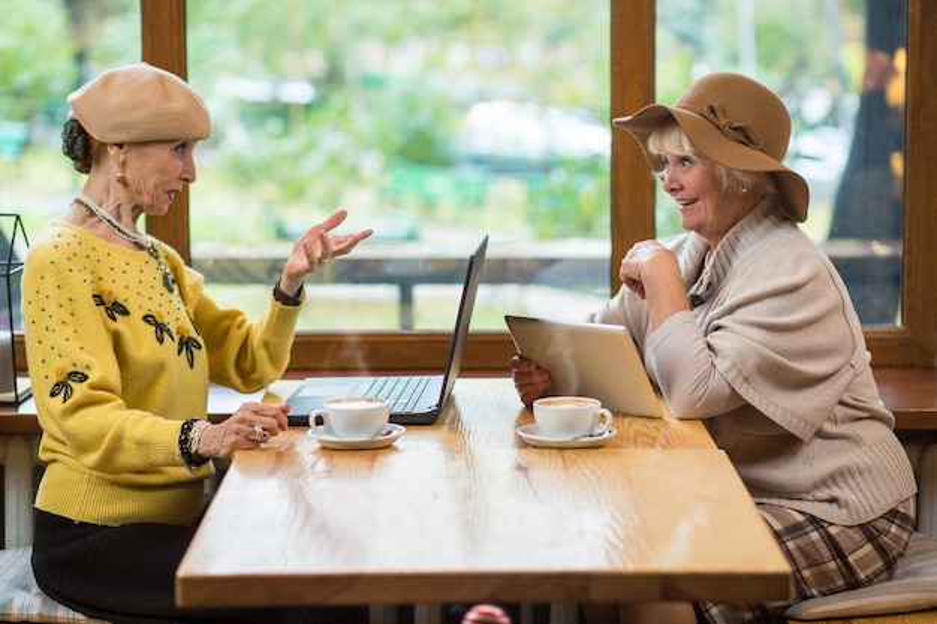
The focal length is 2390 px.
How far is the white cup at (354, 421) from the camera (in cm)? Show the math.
Edge pixels: (309, 416), (389, 419)
Physical size ≈ 12.5 cm
Size in pixels = √((389 − 309)² + (419 − 416)²) = 80 px
Depth = focal length × physical size ÷ size in pixels = 2390 × 12.5 ÷ 80 = 373.4 cm
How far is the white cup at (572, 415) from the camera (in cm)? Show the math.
Edge pixels: (533, 417), (612, 417)
Physical size ≈ 12.4 cm
Size in pixels = 612 − 533 = 79 px
Depth = focal length × physical size ÷ size in pixels = 2390 × 12.4 ÷ 79 = 375.1 cm
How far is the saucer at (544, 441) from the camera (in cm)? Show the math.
Edge pixels: (517, 434), (613, 438)
Physical size ≈ 15.1 cm
Size in pixels = √((613 − 517)² + (438 − 434)²) = 96 px
Depth = focal length × physical size ÷ size in pixels = 2390 × 15.1 ÷ 96 = 375.9 cm
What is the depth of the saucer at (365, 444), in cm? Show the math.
Edge pixels: (308, 435), (405, 432)
Physical size ≈ 15.1 cm
Size in pixels = √((405 − 308)² + (435 − 432)²) = 97 px
Depth = focal length × physical size ÷ size in pixels = 2390 × 15.1 ÷ 97 = 372.1 cm
